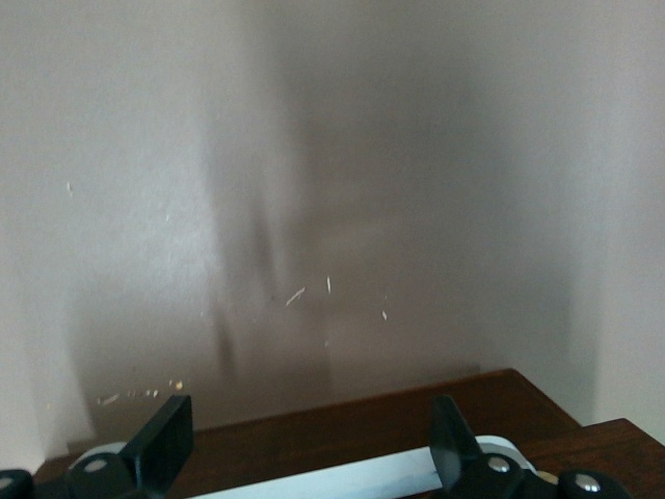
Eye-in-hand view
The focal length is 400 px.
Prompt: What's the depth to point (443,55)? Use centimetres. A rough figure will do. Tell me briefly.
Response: Around 25 centimetres.

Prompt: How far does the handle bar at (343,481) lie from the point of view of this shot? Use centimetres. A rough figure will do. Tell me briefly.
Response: Somewhere near 18 centimetres.

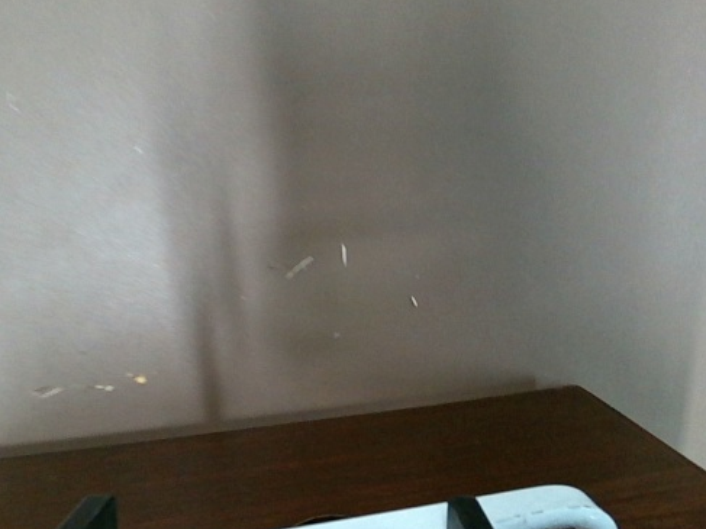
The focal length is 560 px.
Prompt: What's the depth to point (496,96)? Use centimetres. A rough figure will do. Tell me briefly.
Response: Around 30 centimetres.

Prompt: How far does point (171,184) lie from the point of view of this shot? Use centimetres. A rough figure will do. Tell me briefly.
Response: Somewhere near 27 centimetres.

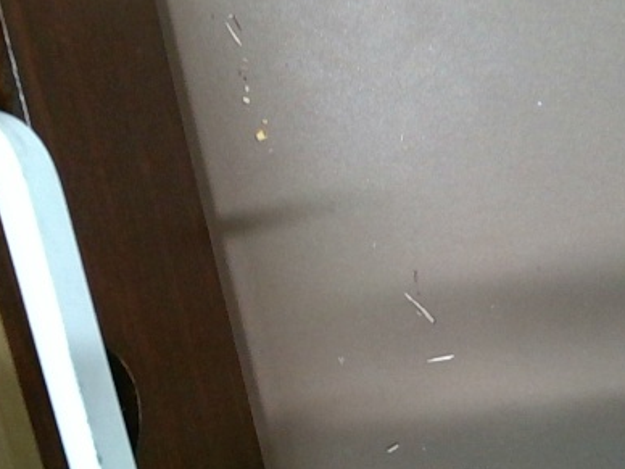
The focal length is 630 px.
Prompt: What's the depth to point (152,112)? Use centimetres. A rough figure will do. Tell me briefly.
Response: Around 24 centimetres.

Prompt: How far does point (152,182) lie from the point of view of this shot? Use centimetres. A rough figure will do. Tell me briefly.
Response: Somewhere near 23 centimetres.

